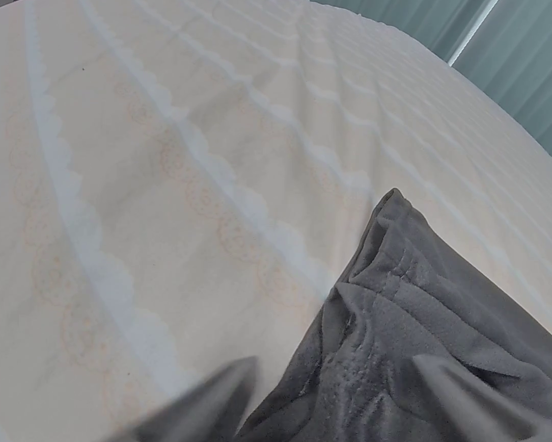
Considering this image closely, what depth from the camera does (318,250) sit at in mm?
138

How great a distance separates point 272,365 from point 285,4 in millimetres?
666

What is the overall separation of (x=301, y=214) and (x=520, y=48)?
158.8 cm

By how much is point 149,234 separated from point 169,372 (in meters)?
0.060

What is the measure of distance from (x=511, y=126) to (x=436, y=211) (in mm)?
832

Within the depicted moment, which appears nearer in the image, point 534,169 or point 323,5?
point 534,169

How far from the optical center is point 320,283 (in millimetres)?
127

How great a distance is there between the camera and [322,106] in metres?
0.234

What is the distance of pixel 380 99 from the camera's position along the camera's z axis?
0.294 meters

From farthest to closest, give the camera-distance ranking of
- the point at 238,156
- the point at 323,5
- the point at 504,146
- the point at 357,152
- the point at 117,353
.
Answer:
the point at 323,5 → the point at 504,146 → the point at 357,152 → the point at 238,156 → the point at 117,353

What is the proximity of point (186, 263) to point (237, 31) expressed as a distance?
1.101 ft

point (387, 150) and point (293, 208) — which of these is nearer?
point (293, 208)

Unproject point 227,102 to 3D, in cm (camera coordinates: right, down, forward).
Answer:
(-4.0, -9.0, 19.7)

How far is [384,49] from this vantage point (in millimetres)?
526

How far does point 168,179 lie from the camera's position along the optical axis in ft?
0.460

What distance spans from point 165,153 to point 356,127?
0.534 feet

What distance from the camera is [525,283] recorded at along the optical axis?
0.544 ft

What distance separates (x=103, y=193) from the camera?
12.3 centimetres

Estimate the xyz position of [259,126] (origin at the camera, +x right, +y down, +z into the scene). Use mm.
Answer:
(-13, -68, 189)

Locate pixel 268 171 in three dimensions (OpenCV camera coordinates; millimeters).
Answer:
(-5, -31, 164)

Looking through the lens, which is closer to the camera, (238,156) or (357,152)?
(238,156)

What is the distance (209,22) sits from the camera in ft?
1.022

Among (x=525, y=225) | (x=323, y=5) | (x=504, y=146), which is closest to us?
(x=525, y=225)
